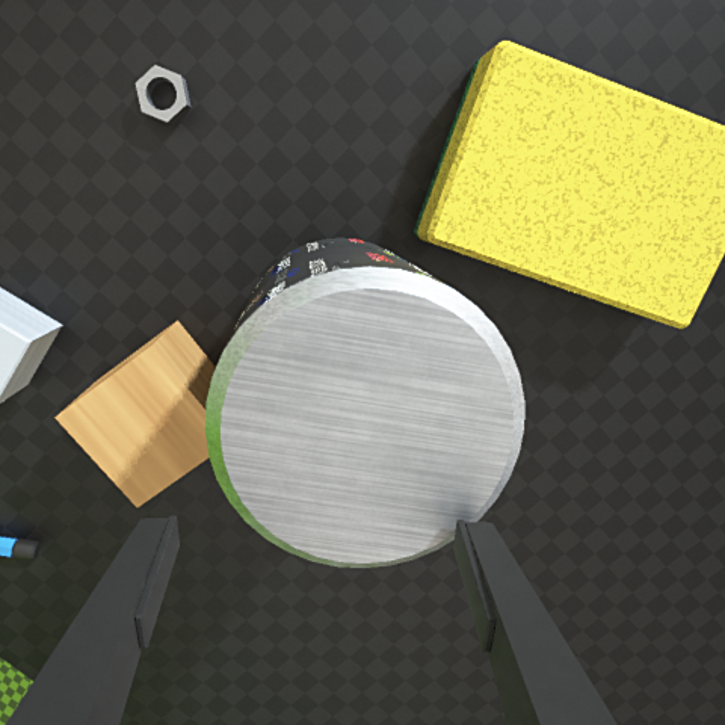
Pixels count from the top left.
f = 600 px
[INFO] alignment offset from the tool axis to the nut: left by 2 inches, up by 4 inches
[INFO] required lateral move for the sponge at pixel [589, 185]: right
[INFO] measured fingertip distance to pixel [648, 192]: 6 inches
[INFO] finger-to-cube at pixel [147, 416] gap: 3 inches
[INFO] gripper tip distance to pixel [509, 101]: 6 inches
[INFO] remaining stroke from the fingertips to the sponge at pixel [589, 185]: 4 inches
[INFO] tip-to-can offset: right by 0 inches, up by 1 inch, forward by 0 inches
